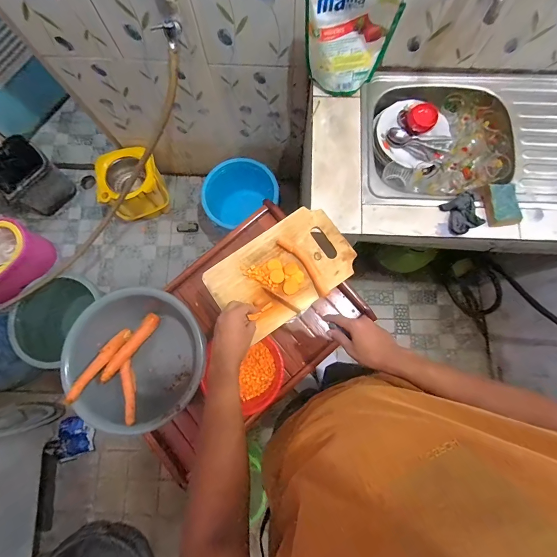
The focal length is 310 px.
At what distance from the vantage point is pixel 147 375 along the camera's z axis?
0.792 m

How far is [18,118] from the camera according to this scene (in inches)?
57.86

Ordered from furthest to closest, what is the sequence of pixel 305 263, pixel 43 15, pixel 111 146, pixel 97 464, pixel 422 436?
1. pixel 111 146
2. pixel 97 464
3. pixel 43 15
4. pixel 305 263
5. pixel 422 436

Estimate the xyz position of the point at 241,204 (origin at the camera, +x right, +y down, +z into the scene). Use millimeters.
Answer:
(-153, -306, 1262)

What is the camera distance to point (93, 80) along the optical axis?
970 mm

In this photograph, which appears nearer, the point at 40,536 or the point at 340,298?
the point at 340,298

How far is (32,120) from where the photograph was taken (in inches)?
59.80

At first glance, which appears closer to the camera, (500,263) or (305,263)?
(305,263)

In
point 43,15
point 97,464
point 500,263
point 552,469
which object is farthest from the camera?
point 97,464

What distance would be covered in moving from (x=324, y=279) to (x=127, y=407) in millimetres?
513

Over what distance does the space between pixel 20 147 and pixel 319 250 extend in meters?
1.496

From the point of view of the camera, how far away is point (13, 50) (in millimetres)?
1336

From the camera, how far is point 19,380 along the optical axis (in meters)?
1.195

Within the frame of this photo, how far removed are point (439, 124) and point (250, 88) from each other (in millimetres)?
571

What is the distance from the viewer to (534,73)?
2.810ft

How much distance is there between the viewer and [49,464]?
48.34 inches

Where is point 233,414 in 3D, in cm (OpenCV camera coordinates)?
(-6.5, 19.6, 44.0)

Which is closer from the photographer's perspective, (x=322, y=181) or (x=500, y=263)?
(x=322, y=181)

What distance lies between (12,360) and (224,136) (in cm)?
118.8

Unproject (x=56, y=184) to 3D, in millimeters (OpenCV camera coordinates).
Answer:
(-1055, -449, 1456)

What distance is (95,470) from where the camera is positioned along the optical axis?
129.5cm

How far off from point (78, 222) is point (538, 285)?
6.382 feet

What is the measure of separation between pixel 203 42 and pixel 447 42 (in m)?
0.632
